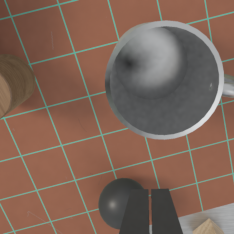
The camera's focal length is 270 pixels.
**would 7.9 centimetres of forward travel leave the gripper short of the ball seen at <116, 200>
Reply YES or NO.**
YES.

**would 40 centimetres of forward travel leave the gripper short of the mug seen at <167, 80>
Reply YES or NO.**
NO.

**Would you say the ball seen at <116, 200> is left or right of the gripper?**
Left.

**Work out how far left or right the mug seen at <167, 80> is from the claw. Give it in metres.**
Right: 0.018 metres.

